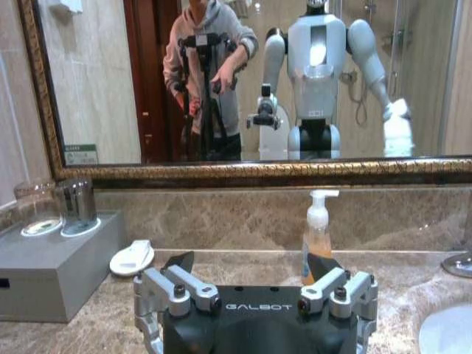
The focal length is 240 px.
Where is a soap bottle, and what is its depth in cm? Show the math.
Position in the image: (317, 241)
Opposite edges: (304, 235), (329, 238)
Size in pixels = √((329 − 304)² + (238 − 235)²) = 25 px
Physical size ≈ 4.3 cm
Depth = focal length × physical size ÷ size in pixels = 240 × 4.3 ÷ 25 = 41.3 cm
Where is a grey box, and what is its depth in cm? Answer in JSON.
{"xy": [51, 273], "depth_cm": 37.6}
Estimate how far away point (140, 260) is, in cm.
48.3
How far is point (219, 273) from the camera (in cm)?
47.4
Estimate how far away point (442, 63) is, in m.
1.72
